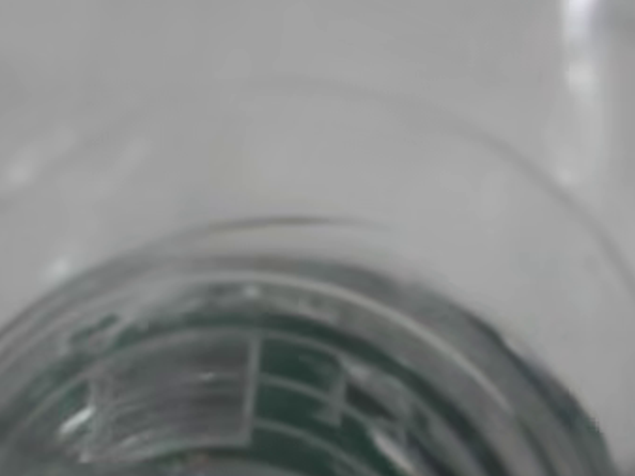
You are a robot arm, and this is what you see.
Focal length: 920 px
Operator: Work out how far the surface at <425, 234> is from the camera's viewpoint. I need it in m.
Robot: 0.25 metres
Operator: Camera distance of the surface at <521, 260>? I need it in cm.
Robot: 24 centimetres
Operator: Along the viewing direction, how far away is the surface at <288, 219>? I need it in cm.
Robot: 24 centimetres
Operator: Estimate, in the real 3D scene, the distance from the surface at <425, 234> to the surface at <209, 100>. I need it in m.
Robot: 0.08 metres
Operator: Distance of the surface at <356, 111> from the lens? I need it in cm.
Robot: 29 centimetres
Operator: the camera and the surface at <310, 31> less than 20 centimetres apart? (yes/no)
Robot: no
